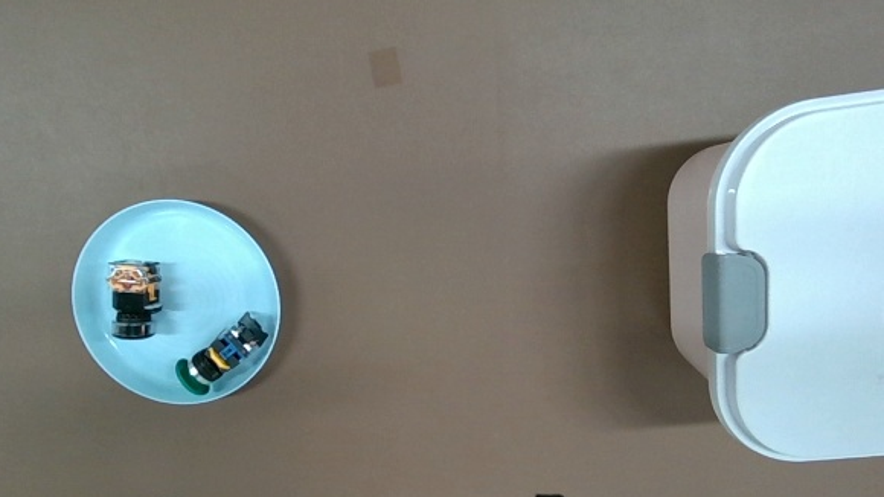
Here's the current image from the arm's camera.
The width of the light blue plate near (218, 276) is 18.3 centimeters.
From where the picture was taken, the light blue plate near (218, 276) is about 52.8 centimeters away.
